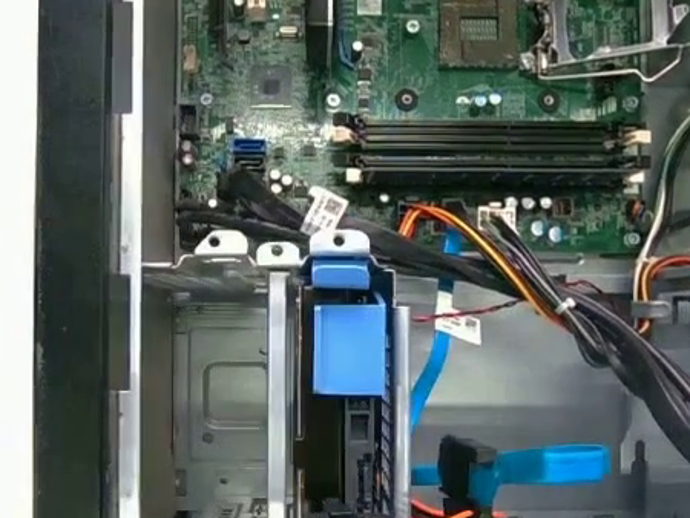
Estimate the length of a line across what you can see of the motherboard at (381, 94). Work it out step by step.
Physical span: about 24.5 cm
Endpoints: (180, 94), (641, 94)
Span in pixels = 641 - 180 = 461 px
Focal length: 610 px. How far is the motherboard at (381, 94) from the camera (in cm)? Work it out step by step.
Depth = focal length * physical span / span in pixels = 610 * 24.5 / 461 = 32.4 cm
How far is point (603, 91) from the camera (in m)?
0.318
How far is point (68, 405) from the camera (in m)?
0.162
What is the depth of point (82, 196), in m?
0.163
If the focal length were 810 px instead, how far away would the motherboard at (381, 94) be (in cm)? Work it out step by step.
Depth = focal length * physical span / span in pixels = 810 * 24.5 / 461 = 43.0 cm
